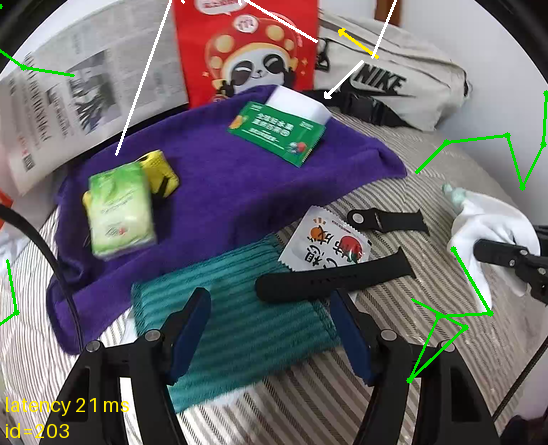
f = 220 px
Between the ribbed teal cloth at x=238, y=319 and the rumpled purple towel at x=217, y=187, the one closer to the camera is the ribbed teal cloth.
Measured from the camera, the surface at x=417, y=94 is 28.0 cm away.
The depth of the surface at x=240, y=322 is 11.8 cm.
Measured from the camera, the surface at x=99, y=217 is 13.6 cm away.
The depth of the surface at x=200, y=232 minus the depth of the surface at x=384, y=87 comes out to -15.6 cm.
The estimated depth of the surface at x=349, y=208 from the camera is 20.1 cm.
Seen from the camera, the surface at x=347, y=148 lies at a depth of 22.9 cm.
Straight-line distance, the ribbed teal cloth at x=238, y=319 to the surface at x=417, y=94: 43.2 cm.
